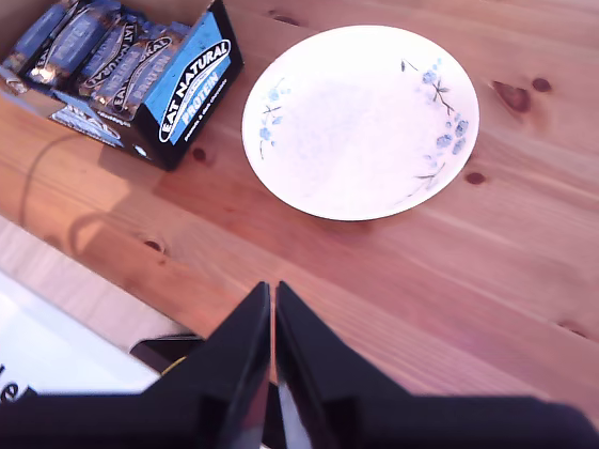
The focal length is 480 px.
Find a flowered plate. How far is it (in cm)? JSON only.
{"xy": [360, 120], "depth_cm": 43.5}
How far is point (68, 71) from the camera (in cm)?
50.2
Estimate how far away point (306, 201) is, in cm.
40.2
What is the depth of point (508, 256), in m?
0.365
